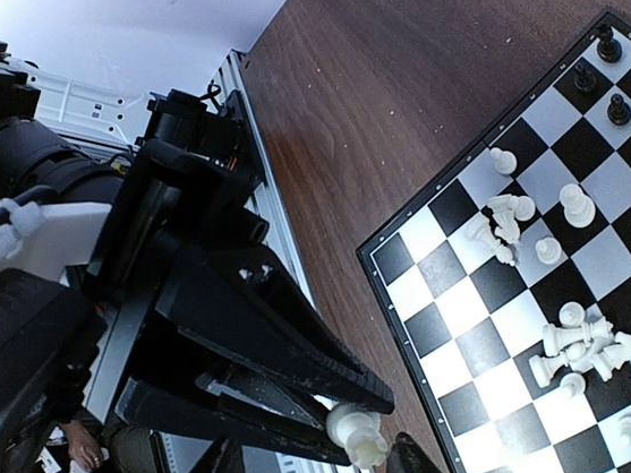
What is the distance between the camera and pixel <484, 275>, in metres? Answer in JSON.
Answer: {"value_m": 0.236}
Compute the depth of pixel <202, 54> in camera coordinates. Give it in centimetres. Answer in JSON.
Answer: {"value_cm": 61.9}
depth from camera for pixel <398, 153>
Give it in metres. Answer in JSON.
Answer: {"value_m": 0.327}
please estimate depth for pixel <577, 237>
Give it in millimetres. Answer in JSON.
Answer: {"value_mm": 192}
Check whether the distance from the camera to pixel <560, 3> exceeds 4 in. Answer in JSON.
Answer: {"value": true}
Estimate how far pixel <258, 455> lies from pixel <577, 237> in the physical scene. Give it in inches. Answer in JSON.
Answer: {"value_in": 15.9}
